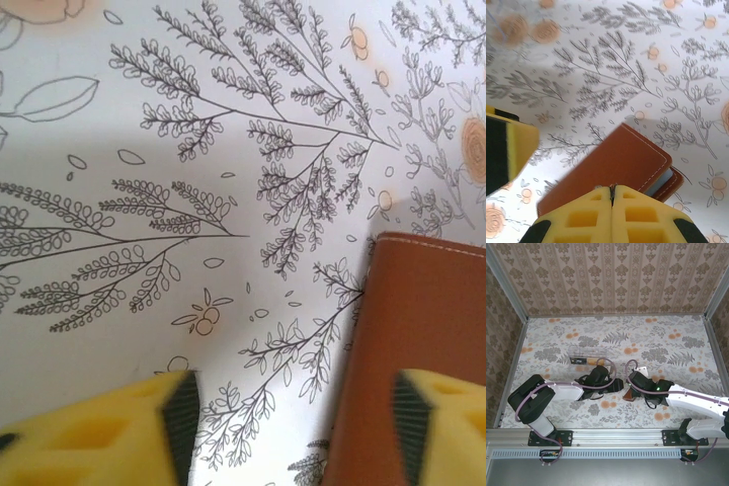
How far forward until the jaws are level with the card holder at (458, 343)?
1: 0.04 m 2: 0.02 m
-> 1
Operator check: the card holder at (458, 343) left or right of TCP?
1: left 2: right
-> 2
